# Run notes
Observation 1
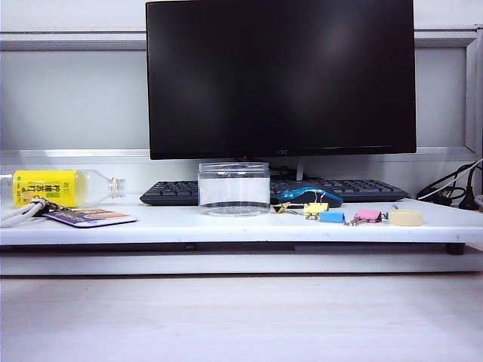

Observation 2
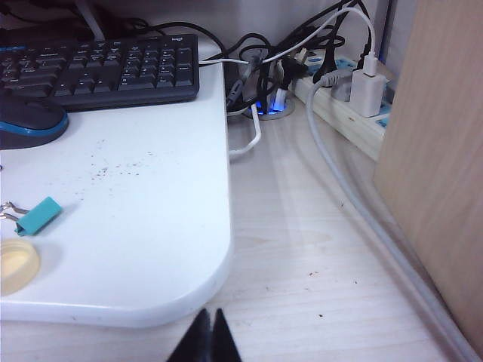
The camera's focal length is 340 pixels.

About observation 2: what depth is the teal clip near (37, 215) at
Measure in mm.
218 mm
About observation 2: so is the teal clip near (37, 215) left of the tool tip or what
yes
